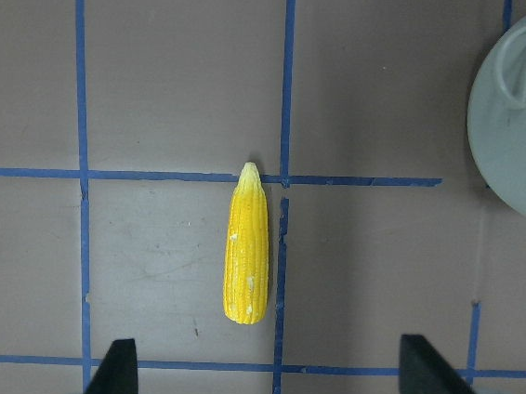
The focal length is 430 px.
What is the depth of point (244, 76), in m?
0.49
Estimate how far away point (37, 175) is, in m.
0.51
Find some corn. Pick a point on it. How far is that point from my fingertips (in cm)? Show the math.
Where the fingertips would meet: pixel (264, 347), depth ≈ 16.0 cm
Corn: pixel (245, 256), depth ≈ 46.8 cm
Ahead = object depth − fingertip depth = 46.8 − 16.0 = 30.8 cm
Right of the fingertips ≈ 0.3 cm
Down from the fingertips ≈ 1.1 cm
Straight-line distance = √(ahead² + right² + down²) = √(30.8² + 0.3² + 1.1²) = 30.8 cm
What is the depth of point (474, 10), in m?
0.48
